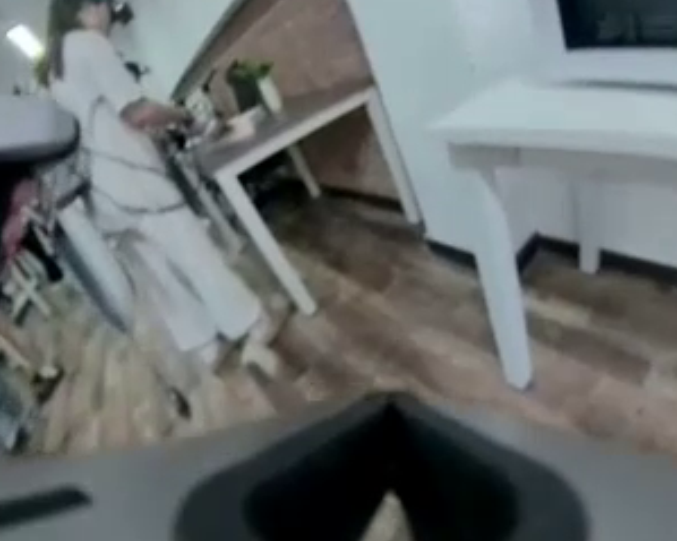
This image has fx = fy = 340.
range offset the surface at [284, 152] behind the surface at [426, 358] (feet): 5
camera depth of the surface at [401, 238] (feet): 5
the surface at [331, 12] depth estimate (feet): 4
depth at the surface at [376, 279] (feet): 5
